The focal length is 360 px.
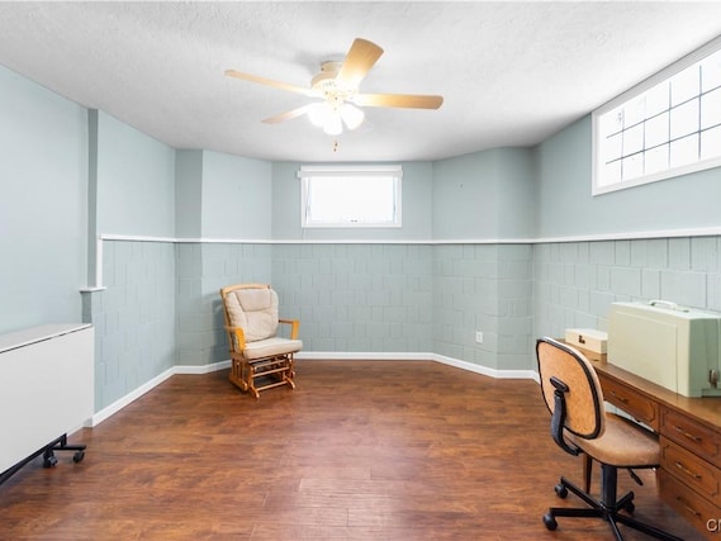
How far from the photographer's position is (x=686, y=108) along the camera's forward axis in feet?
7.10

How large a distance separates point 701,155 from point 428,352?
307 cm

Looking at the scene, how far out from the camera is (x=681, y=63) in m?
2.10

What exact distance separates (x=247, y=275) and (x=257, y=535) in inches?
115

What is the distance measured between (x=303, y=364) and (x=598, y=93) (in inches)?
144

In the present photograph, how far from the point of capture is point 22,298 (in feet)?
7.21

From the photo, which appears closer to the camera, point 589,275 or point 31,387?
point 31,387

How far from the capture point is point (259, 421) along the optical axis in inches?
110

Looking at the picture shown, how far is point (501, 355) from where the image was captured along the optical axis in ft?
12.6

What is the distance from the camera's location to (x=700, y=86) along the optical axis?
207 cm

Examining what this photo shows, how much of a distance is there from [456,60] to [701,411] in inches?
77.7

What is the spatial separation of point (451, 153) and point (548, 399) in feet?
9.61

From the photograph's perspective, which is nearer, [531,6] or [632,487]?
[531,6]

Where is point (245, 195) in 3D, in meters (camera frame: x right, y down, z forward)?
(-1.34, -0.87, 4.20)

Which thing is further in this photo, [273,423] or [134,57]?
[273,423]

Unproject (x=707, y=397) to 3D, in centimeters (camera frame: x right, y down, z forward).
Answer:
(145, 53, 156)

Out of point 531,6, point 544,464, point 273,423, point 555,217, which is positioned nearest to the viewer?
point 531,6

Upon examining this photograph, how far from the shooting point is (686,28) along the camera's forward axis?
1.81 m

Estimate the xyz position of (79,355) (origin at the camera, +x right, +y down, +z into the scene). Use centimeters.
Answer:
(-177, 53, 225)

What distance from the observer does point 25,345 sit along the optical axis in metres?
1.87

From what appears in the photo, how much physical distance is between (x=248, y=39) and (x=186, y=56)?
0.43 metres

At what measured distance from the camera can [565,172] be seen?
10.8ft

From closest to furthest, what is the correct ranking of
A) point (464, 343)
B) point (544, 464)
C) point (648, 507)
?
point (648, 507), point (544, 464), point (464, 343)
